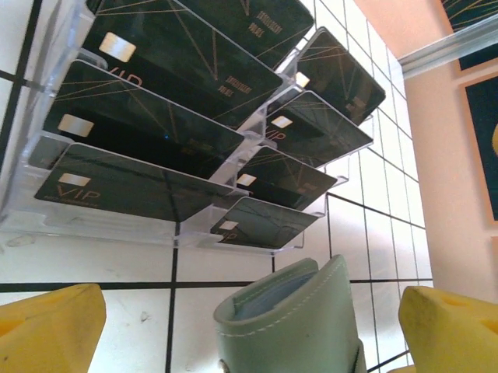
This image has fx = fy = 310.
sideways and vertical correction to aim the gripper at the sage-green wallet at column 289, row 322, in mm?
13 mm right, 13 mm down

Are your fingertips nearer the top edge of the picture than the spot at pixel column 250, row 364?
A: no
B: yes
B

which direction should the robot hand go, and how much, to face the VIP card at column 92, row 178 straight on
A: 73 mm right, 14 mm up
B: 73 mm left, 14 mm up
B

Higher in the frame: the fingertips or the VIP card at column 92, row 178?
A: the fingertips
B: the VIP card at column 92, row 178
B

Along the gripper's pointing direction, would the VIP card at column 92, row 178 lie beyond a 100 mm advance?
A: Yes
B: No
B

